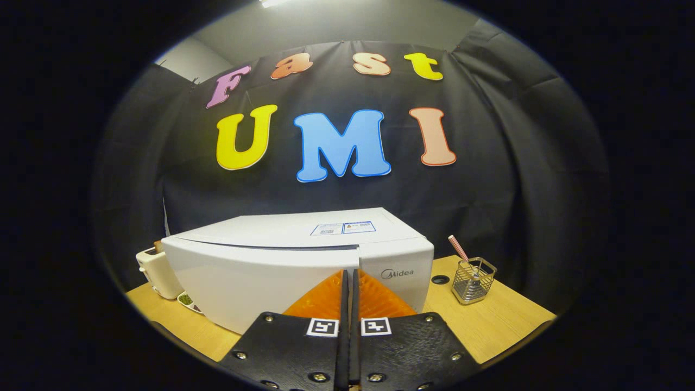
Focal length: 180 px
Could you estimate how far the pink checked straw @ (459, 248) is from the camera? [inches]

13.1 in

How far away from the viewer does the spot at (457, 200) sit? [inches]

22.1 in

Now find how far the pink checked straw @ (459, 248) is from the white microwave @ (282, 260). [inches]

14.1 in

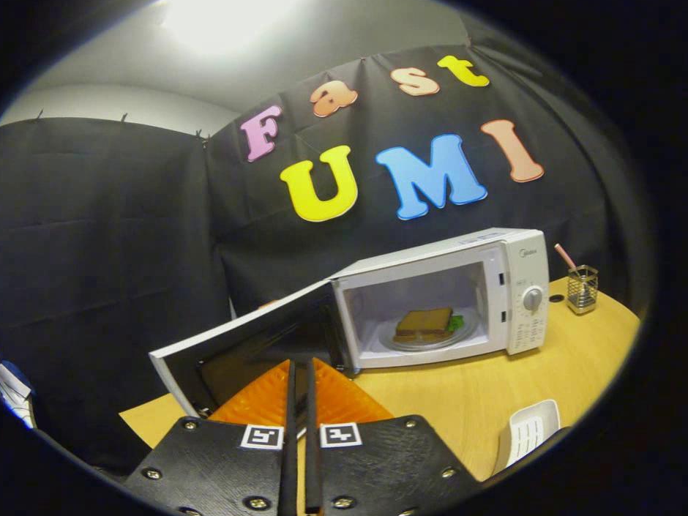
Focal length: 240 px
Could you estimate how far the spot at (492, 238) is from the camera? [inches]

13.8 in

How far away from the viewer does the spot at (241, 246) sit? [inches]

41.1 in

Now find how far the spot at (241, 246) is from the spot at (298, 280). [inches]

13.6 in

